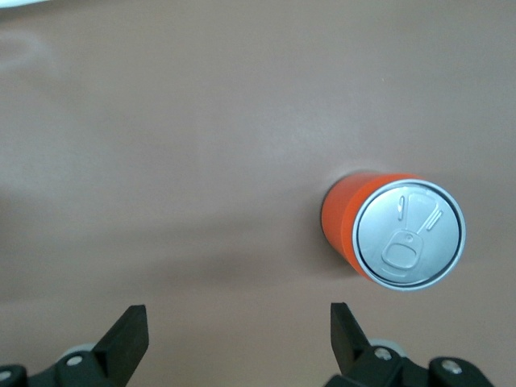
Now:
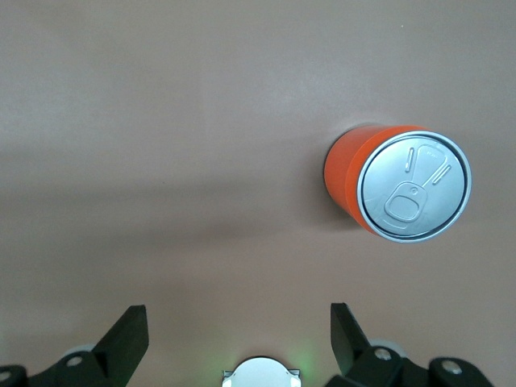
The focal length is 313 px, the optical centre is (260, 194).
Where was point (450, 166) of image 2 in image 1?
[442, 212]
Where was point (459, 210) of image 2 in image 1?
[457, 255]
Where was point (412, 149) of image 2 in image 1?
[402, 197]
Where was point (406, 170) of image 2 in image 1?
[399, 218]
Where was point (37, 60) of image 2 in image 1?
[43, 129]
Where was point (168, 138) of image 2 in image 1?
[167, 194]
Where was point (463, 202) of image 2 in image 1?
[459, 247]
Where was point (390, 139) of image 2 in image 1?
[380, 189]
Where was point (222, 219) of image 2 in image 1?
[223, 272]
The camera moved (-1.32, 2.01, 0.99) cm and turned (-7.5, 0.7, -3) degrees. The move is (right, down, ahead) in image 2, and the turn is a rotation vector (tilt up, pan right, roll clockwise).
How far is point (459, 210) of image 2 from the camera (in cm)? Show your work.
In image 1: (457, 255)
Lens distortion: small
Without the rotation = (457, 255) rotated by (7.5, -0.7, 3) degrees = (446, 223)
Disparity in x = 446 − 459 = -13 px
Pixels from centre = 446 − 260 = 186 px
Depth = (focal length × move right − pixels from centre × move ahead) ÷ disparity = (313 × (-1.32) − 186 × 0.99) ÷ (-13) = (-413.16 − 184.14) ÷ (-13) = -597.3 ÷ (-13) = 45.9 cm
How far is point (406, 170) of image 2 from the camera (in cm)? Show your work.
In image 1: (399, 218)
Lens distortion: small
Without the rotation = (399, 218) rotated by (7.5, -0.7, 3) degrees = (394, 184)
Disparity in y = 184 − 170 = 14 px
Pixels from centre = 184 − 194 = -10 px
Depth = (focal length × move down − pixels from centre × move ahead) ÷ disparity = (313 × 2.01 − (-10) × 0.99) ÷ 14 = (629.13 − (-9.9)) ÷ 14 = 639.03 ÷ 14 = 45.6 cm
